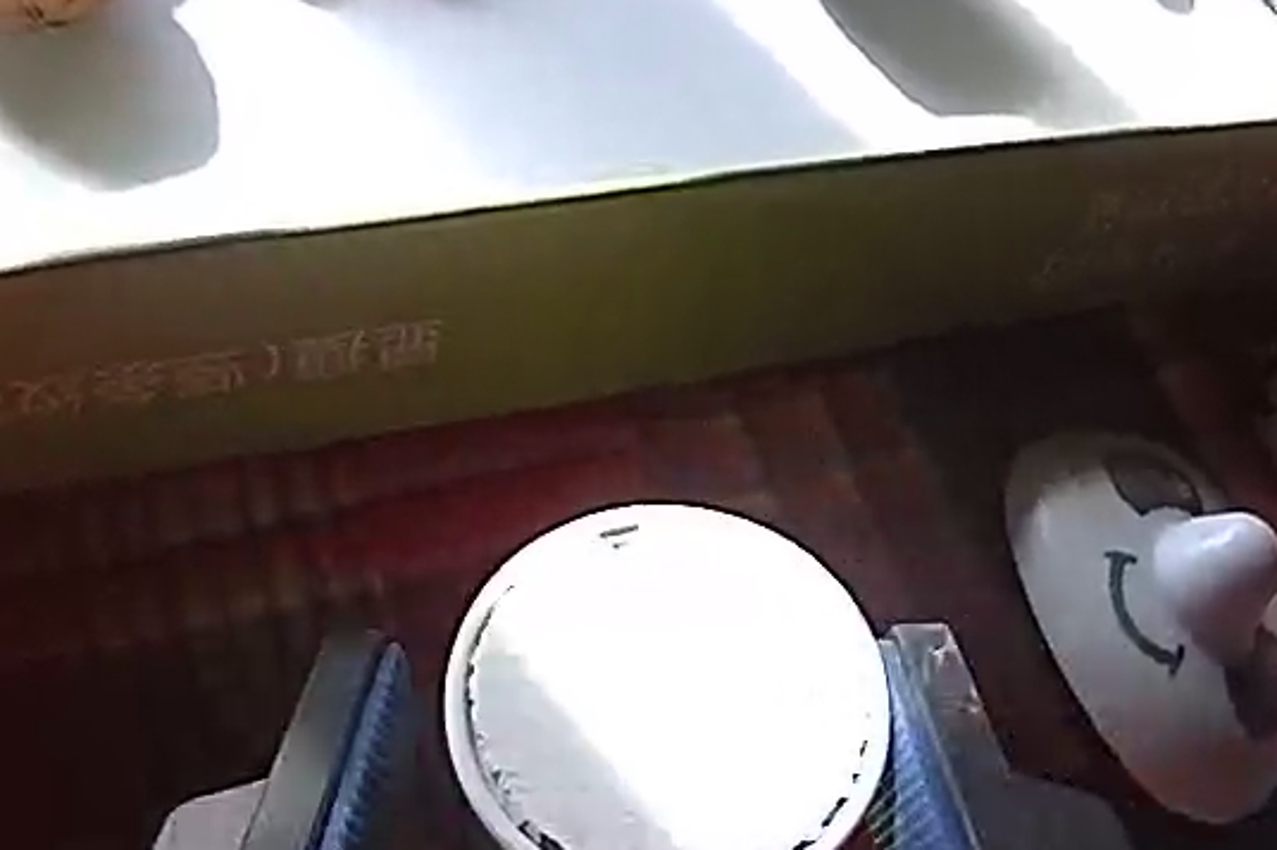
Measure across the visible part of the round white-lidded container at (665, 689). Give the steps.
Actual size: about 3.2 cm
Edges: (449, 741), (887, 741)
Size in the image = 887 - 449 = 438 px
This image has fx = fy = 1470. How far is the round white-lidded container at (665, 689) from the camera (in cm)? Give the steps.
Depth = focal length * actual size / size in the image = 1470 * 3.2 / 438 = 10.7 cm
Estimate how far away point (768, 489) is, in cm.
15.7
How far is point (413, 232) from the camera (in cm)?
12.3
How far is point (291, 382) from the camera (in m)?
0.136
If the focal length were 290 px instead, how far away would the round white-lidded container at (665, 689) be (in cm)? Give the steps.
Depth = focal length * actual size / size in the image = 290 * 3.2 / 438 = 2.1 cm
